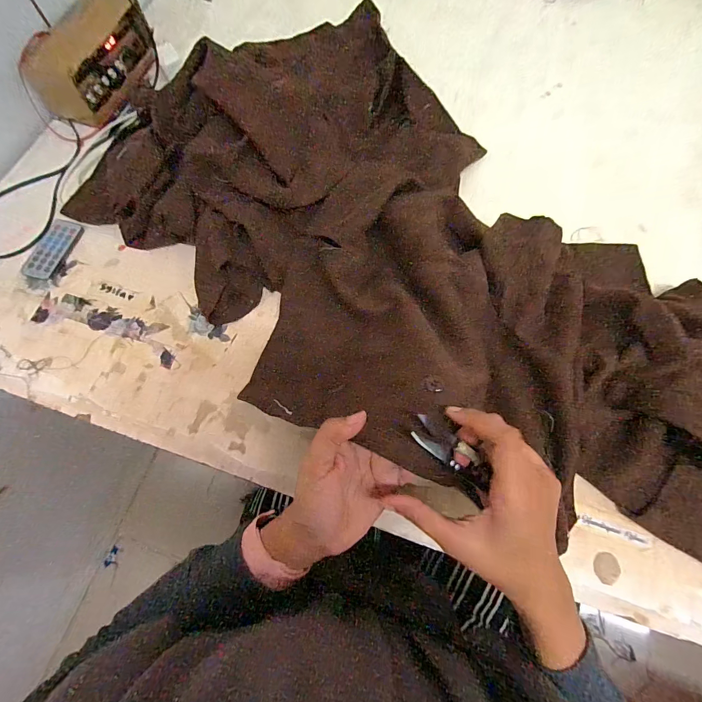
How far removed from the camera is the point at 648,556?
0.350 m

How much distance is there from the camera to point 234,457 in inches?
14.97

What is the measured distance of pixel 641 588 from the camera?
34.3 cm

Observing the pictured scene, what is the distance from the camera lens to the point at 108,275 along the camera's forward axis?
0.446 metres

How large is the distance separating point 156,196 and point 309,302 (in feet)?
0.755

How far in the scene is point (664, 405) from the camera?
0.363 m

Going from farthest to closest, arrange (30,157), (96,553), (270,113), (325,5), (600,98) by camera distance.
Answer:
(96,553) → (325,5) → (600,98) → (30,157) → (270,113)

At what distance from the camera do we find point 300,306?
416 millimetres

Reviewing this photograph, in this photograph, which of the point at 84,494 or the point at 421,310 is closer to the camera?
the point at 421,310

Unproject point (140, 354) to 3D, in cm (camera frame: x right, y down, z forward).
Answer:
(-24.3, 0.5, 41.6)

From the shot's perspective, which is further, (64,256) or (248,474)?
(64,256)

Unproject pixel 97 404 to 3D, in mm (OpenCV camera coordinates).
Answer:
(-277, 58, 394)

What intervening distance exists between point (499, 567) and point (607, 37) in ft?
2.595

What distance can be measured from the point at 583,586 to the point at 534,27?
781mm

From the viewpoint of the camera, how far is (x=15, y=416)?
2.199 feet

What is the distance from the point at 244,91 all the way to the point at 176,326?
0.290 m

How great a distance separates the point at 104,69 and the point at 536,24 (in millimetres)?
662

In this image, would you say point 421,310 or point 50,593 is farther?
point 50,593

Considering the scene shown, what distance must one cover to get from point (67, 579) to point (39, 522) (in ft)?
0.691

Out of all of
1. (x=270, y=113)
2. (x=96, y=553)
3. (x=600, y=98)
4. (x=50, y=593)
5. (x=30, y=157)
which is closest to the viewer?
(x=270, y=113)

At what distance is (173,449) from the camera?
38.1 cm

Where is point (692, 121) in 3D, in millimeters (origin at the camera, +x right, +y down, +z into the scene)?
(496, -334, 541)

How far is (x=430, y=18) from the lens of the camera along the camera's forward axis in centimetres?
59.4
